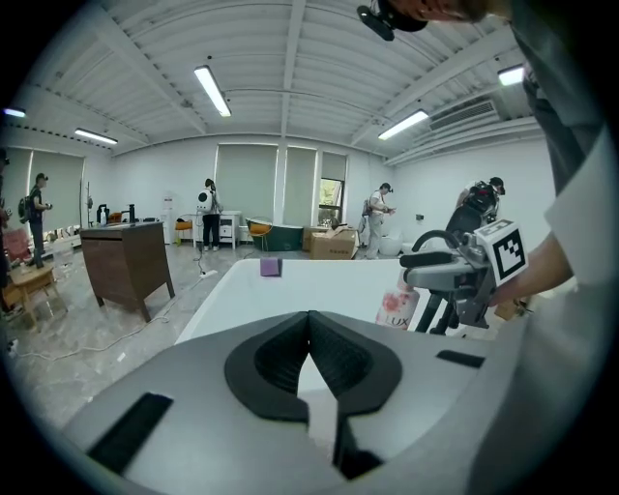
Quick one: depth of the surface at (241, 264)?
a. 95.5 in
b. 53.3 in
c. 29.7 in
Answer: c
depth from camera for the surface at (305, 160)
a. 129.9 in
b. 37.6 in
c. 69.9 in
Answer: a
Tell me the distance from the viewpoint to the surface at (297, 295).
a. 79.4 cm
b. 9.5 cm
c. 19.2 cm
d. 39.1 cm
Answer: a
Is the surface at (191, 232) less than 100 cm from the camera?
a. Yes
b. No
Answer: b
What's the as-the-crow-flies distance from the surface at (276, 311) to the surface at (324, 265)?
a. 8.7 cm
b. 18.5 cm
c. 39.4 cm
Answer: c
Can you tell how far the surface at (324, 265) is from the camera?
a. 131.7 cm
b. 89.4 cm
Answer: b
